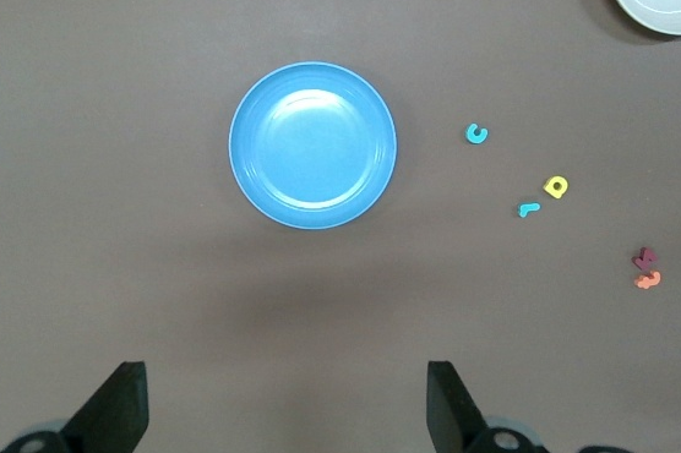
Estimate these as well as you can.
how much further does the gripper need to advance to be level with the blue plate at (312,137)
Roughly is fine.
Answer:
42 centimeters
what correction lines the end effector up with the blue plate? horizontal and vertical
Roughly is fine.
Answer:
right 0 centimeters, then up 9 centimeters
